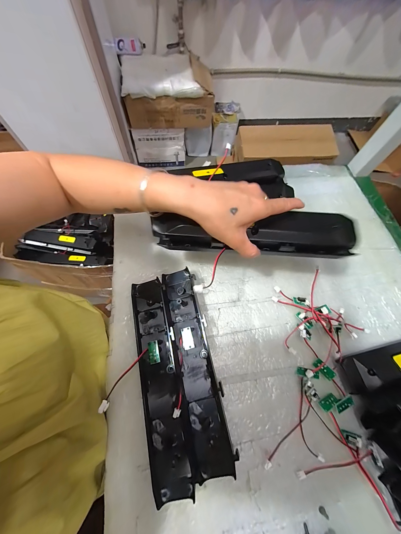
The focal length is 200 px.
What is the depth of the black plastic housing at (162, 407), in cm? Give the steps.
Opposite edges: (147, 282), (175, 500)
True size ~ 31.2 cm
Size in the image = sqrt((175 - 147)**2 + (500 - 282)**2) = 220 px
Depth = focal length * true size / size in the image = 200 * 31.2 / 220 = 28.4 cm
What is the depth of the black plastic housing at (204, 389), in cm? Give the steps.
Opposite edges: (181, 270), (219, 477)
True size ~ 30.8 cm
Size in the image = sqrt((219 - 181)**2 + (477 - 270)**2) = 210 px
Depth = focal length * true size / size in the image = 200 * 30.8 / 210 = 29.3 cm
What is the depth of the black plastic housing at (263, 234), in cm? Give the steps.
Opposite edges: (151, 226), (357, 237)
True size ~ 28.7 cm
Size in the image = sqrt((357 - 151)**2 + (237 - 226)**2) = 206 px
Depth = focal length * true size / size in the image = 200 * 28.7 / 206 = 27.9 cm
